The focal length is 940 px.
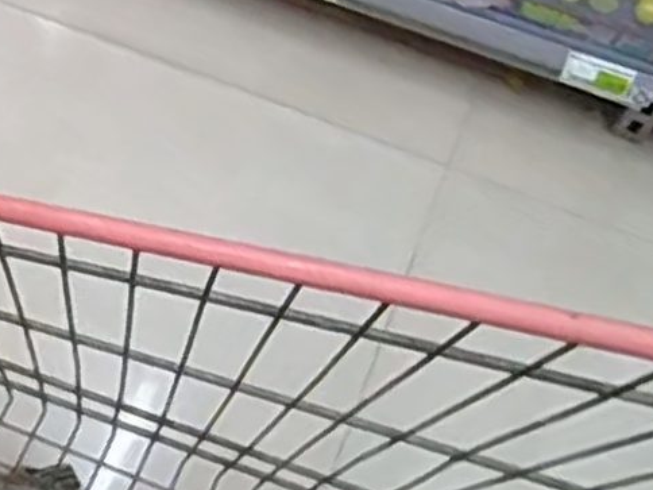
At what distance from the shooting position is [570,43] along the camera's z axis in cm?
119.6

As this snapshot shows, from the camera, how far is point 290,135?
1320 millimetres

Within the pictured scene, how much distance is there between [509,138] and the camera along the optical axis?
1296mm

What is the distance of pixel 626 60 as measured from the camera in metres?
1.18

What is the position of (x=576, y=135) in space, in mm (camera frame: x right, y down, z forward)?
(326, -150, 1315)

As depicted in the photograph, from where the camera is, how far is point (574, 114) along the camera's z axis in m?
1.32

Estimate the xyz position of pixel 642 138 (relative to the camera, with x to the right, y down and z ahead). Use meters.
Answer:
(0.411, -0.146, 1.326)

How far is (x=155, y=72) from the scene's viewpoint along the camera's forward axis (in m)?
1.33

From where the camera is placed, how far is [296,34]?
4.510ft

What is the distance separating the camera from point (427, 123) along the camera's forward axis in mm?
1300

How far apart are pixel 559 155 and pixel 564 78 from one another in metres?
0.12

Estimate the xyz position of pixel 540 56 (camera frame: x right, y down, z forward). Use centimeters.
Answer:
(26.1, -23.9, 121.8)

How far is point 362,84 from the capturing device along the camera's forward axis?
52.35 inches

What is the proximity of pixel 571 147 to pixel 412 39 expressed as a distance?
26.0cm
